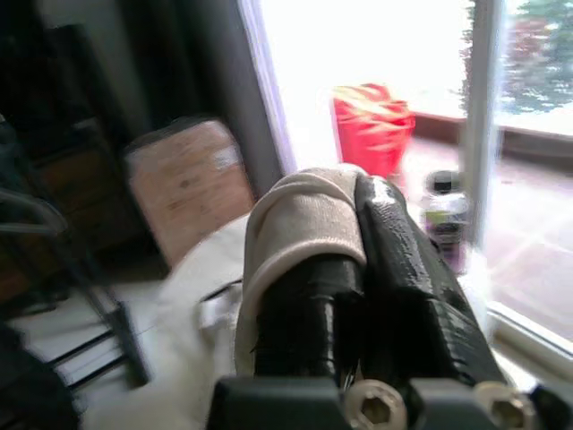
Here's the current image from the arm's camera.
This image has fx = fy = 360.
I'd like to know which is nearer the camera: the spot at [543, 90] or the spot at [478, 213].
The spot at [543, 90].

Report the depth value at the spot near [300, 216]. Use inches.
About 2.8 inches.

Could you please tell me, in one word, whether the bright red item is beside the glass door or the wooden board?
Door

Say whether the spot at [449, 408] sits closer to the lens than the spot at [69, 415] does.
Yes.

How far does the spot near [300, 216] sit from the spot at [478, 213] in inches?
About 35.6 inches.

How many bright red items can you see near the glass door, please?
There is one bright red item near the glass door.

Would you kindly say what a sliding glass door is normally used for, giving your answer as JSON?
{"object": "sliding glass door", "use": "letting people pass in and out while letting in daylight"}

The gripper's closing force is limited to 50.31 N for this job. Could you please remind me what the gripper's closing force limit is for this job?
The gripper's closing force limit is 50.31 N.

